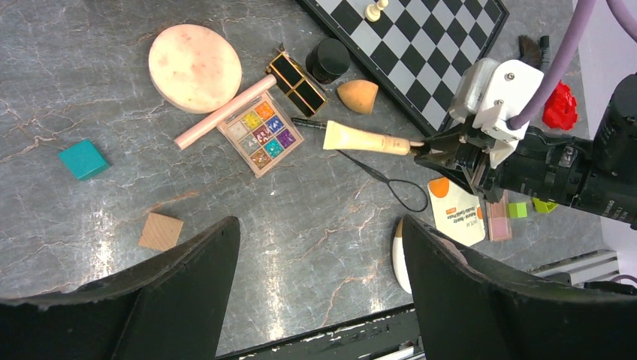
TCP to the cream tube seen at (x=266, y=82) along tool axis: 22.9 centimeters
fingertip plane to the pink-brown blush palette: 18.5 centimeters
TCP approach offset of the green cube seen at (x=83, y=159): 10.5 centimeters
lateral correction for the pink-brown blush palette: 6.2 centimeters to the left
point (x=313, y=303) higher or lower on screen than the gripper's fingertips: lower
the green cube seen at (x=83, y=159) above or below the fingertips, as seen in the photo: above
